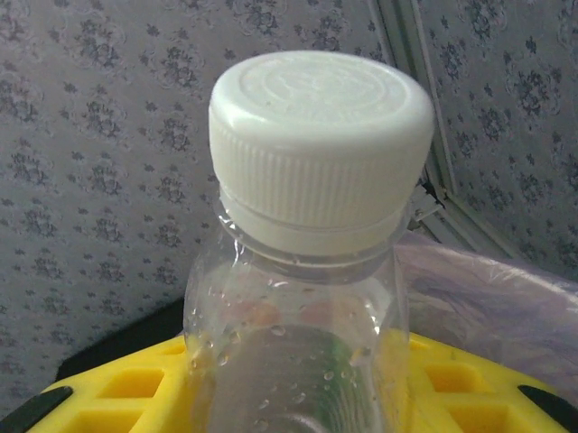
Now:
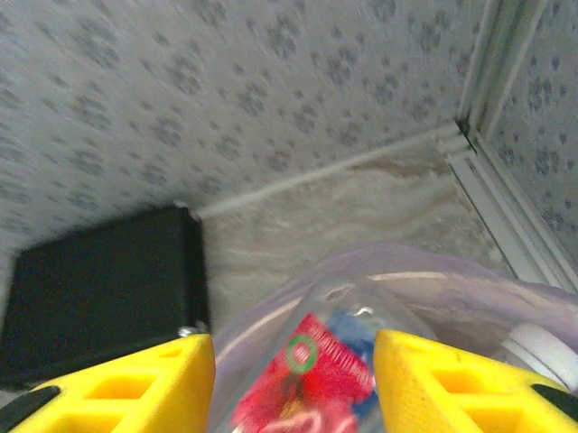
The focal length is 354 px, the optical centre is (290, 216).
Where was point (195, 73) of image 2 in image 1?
[179, 187]
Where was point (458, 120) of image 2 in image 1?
[423, 182]
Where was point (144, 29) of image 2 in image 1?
[135, 163]
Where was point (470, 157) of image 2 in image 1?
[439, 211]
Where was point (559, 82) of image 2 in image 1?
[469, 131]
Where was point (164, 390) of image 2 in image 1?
on the gripper
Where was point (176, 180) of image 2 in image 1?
[185, 278]
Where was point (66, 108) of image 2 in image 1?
[89, 230]
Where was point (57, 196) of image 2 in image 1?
[90, 304]
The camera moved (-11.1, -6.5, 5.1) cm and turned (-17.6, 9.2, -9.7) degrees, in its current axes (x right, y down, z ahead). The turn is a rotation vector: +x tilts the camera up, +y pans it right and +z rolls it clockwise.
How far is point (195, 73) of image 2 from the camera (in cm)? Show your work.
Match in image 1: (179, 187)
Lens distortion: small
Without the rotation = (179, 187) rotated by (17.6, -9.2, 9.7) degrees = (117, 37)
Disparity in x = 117 - 195 = -78 px
Pixels from centre = 117 - 290 = -173 px
Depth = (focal length * move right - pixels from centre * move ahead) / disparity = (354 * (-11.1) - (-173) * 5.1) / (-78) = (-3929.4 - (-882.3)) / (-78) = -3047.1 / (-78) = 39.1 cm
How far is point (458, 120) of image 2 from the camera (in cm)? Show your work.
Match in image 1: (423, 182)
Lens distortion: small
Without the rotation = (423, 182) rotated by (17.6, -9.2, 9.7) degrees = (381, 90)
Disparity in x = 381 - 458 = -77 px
Pixels from centre = 381 - 290 = 91 px
Depth = (focal length * move right - pixels from centre * move ahead) / disparity = (354 * (-11.1) - 91 * 5.1) / (-77) = (-3929.4 - 464.1) / (-77) = -4393.5 / (-77) = 57.1 cm
